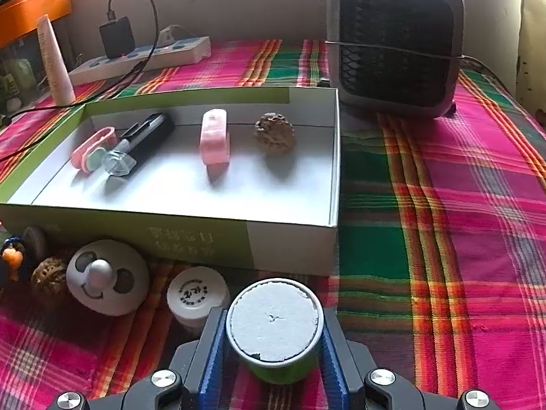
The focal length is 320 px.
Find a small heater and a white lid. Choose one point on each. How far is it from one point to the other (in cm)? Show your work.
Small heater: pixel (394, 21), depth: about 19.6 cm
White lid: pixel (197, 290), depth: about 13.3 cm
Offset across the image: about 22.9 cm
Depth offset = 19.6 - 13.3 = 6.3 cm
Straight-line distance = sqrt(offset across the image^2 + depth offset^2) = sqrt(22.9^2 + 6.3^2) = 23.8 cm
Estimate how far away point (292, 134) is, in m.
0.207
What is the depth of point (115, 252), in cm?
14.9
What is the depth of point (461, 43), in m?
0.191
